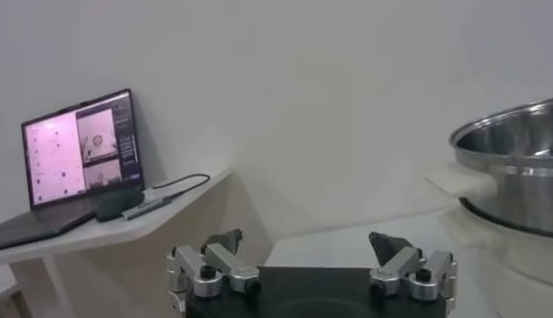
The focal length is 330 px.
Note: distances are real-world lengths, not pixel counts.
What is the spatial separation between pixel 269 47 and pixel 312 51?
0.338 ft

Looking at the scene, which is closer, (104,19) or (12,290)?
(104,19)

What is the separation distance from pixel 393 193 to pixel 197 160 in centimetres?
48.6

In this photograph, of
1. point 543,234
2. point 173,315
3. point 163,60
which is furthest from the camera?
point 173,315

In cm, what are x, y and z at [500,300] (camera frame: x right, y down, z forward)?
(25.6, 16.1, 35.7)

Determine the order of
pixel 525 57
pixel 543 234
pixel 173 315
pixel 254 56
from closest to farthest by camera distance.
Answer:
pixel 543 234, pixel 525 57, pixel 254 56, pixel 173 315

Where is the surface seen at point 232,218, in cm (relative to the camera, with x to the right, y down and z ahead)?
(-11.1, 15.0, 83.9)

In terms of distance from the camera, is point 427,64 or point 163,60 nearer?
point 427,64

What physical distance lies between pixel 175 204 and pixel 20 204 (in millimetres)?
799

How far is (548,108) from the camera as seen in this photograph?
17.24 inches

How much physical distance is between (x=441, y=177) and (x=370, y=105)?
0.37 m

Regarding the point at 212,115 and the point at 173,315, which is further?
the point at 173,315

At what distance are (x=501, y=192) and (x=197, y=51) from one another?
0.71 meters

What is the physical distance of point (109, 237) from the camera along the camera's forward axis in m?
0.50

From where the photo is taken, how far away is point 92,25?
88.5 cm

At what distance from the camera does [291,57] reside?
74.3 centimetres

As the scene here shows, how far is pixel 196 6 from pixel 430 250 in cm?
73.8

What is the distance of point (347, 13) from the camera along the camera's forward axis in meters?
0.69

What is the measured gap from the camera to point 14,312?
3.679 feet

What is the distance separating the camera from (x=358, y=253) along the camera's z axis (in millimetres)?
633

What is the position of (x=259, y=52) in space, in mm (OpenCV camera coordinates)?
(-39, -247, 764)

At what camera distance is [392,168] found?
71.2 centimetres

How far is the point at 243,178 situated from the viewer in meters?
0.82
